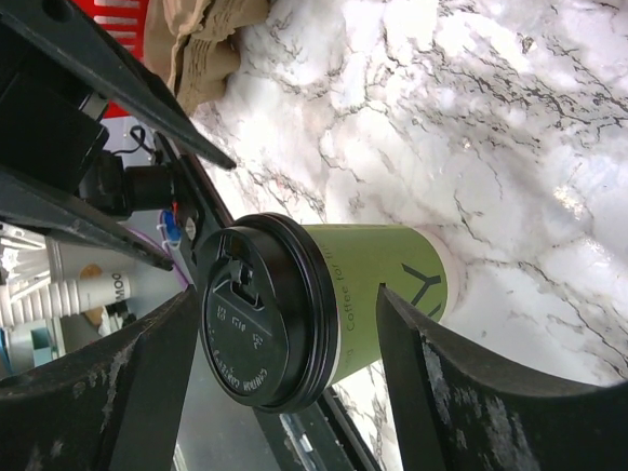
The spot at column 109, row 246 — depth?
0.160 m or so.
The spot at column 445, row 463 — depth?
0.077 m or so.
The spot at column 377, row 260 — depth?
0.194 m or so.
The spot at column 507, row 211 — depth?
0.210 m or so.
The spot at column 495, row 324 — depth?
0.222 m or so.
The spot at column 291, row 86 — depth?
0.346 m or so.
